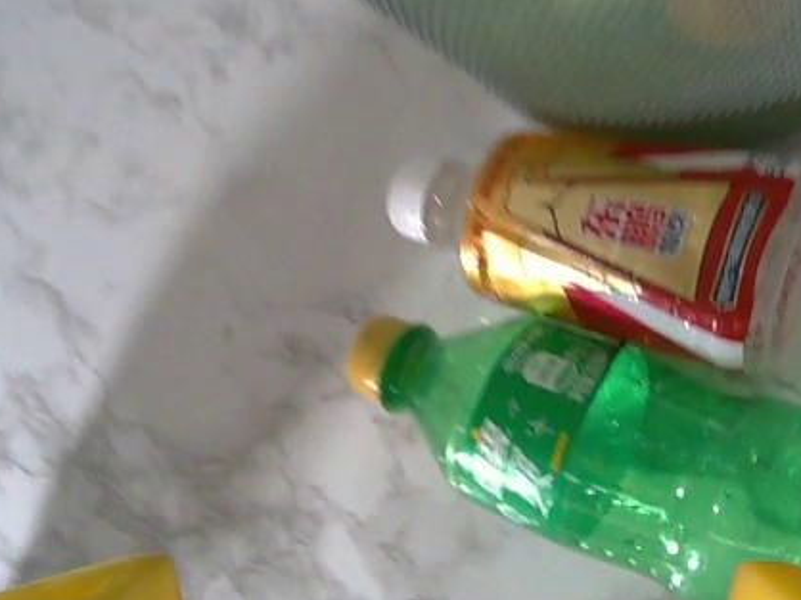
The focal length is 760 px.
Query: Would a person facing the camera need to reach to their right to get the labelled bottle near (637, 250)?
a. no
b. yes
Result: a. no
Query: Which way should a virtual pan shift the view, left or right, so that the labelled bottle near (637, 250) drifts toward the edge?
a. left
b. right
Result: a. left
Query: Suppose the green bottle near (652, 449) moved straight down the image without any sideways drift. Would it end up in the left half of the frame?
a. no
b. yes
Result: a. no
